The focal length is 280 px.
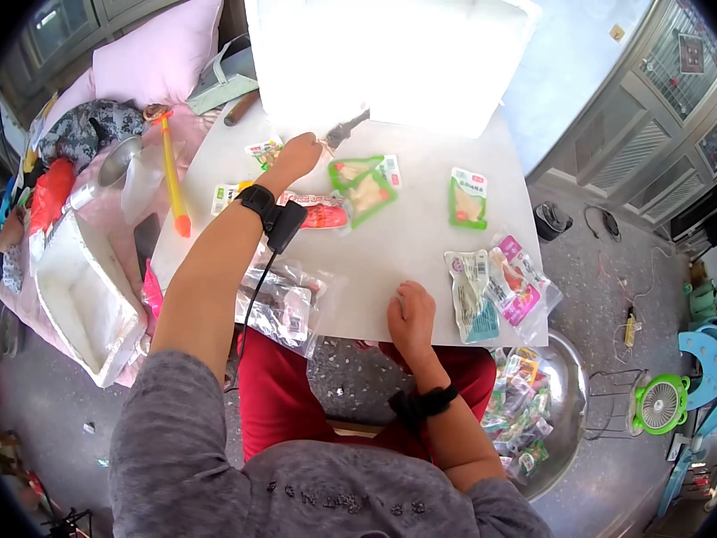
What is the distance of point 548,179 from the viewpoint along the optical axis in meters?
1.102

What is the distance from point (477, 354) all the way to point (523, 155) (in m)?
0.966

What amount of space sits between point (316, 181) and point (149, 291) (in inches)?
15.32

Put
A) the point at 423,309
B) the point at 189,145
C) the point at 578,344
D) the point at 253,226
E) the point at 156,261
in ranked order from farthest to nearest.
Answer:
1. the point at 578,344
2. the point at 189,145
3. the point at 156,261
4. the point at 423,309
5. the point at 253,226

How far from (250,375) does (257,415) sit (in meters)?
0.071

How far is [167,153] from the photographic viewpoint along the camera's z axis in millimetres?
531

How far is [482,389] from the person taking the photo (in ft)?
1.456

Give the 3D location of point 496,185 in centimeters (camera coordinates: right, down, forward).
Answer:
(30.5, -18.6, 53.3)

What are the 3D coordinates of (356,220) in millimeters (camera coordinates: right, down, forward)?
(-3, -87, 486)

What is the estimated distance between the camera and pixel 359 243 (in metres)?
0.476

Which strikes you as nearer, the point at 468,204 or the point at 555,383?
the point at 468,204

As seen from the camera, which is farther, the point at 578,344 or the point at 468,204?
the point at 578,344

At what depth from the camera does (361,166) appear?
524 mm

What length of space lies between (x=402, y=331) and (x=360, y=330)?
0.085 metres

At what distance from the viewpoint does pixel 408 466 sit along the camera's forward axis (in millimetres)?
241

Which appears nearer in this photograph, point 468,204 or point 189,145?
point 468,204

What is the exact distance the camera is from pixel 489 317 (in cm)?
42.7

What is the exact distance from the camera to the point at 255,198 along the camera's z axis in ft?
1.037

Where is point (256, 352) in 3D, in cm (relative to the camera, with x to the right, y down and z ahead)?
(-17.1, 14.0, 42.4)

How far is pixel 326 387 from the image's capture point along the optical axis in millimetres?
814

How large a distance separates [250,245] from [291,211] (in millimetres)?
73

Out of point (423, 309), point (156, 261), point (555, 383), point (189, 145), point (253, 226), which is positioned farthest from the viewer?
point (555, 383)

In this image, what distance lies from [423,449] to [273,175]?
18.80 inches
